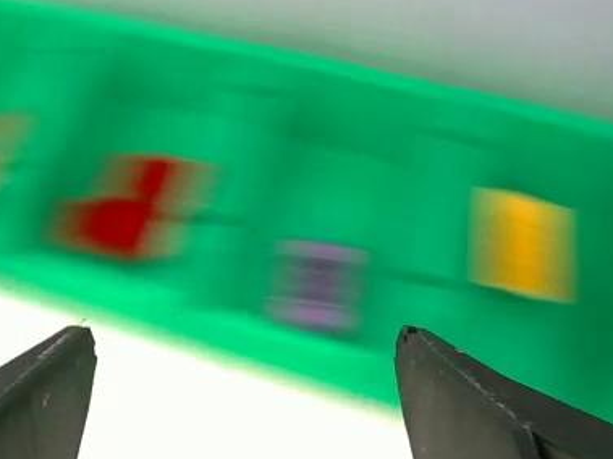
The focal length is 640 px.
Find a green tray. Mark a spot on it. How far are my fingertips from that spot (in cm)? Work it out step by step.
Where the fingertips would meet: at (242, 340), depth ≈ 14.9 cm
Green tray: at (364, 160), depth ≈ 43.7 cm
Ahead = object depth − fingertip depth = 43.7 − 14.9 = 28.8 cm
Right of the fingertips ≈ 8.4 cm
Down from the fingertips ≈ -8.3 cm
Straight-line distance = √(ahead² + right² + down²) = √(28.8² + 8.4² + (-8.3)²) = 31.1 cm
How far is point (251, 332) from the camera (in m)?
0.35
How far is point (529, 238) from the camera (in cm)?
38.7
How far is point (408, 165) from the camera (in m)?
0.43
